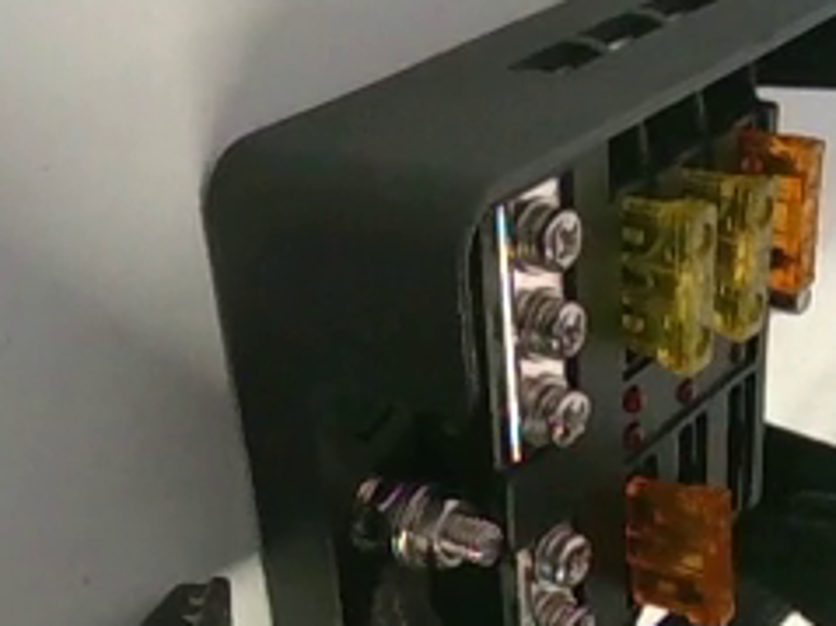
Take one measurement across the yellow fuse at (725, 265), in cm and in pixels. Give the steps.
Actual size: about 1.8 cm
Edge pixels: (725, 173), (725, 333)
Size in the image = 333 - 173 = 160 px
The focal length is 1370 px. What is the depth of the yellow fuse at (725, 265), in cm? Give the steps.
Depth = focal length * actual size / size in the image = 1370 * 1.8 / 160 = 15.4 cm
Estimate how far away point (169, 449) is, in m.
0.141
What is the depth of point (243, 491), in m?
0.151
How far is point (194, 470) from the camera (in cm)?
14.5
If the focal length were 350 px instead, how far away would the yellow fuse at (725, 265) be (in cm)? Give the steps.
Depth = focal length * actual size / size in the image = 350 * 1.8 / 160 = 3.9 cm
